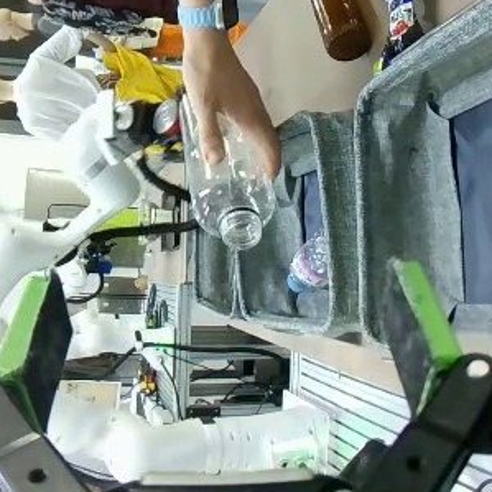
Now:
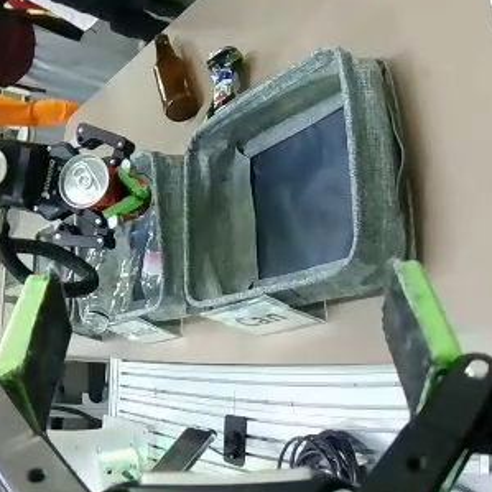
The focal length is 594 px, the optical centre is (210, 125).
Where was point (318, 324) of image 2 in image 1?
out of view
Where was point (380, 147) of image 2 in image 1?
out of view
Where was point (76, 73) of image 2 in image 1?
out of view
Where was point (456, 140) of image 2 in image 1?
out of view
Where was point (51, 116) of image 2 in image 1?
hidden
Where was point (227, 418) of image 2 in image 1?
hidden
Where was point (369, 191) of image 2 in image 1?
out of view
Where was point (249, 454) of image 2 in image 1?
hidden
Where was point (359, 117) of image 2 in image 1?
out of view
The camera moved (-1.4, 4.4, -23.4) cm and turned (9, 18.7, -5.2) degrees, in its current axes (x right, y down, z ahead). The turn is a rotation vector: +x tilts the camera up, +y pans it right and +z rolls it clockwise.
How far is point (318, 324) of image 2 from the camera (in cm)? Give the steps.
Same point in image 1: out of view, so can't triangulate
Estimated depth ≈ 60.2 cm
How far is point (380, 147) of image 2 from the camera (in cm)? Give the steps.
Same point in image 1: out of view, so can't triangulate
Estimated depth ≈ 51.8 cm
